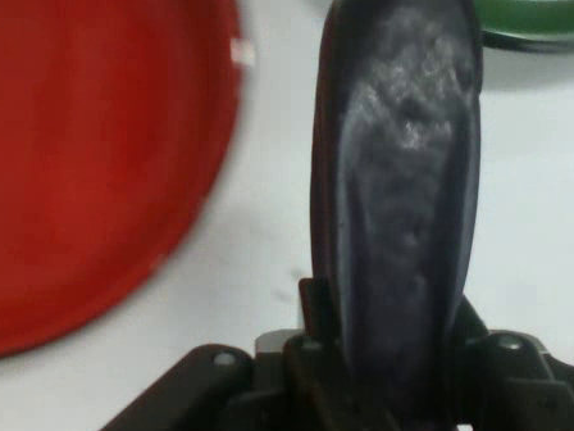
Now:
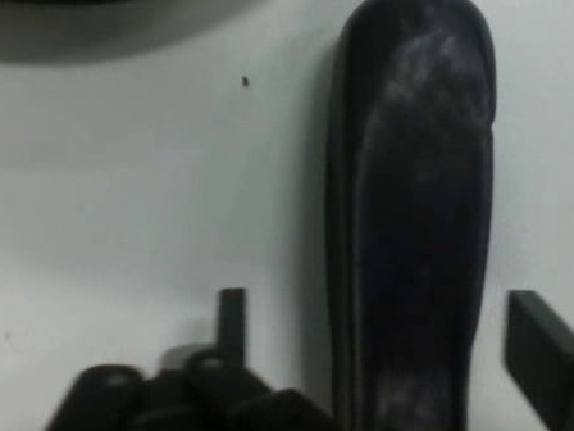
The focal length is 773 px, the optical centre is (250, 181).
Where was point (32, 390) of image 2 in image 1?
hidden
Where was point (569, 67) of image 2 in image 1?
out of view
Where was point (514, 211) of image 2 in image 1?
out of view
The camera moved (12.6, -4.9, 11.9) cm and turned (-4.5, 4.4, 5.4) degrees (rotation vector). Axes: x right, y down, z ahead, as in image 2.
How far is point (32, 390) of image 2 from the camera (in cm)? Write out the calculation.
Same point in image 1: hidden, so can't triangulate
Estimated depth ≈ 23.1 cm
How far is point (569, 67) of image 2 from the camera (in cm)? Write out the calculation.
Same point in image 1: out of view, so can't triangulate
Estimated depth ≈ 23.2 cm
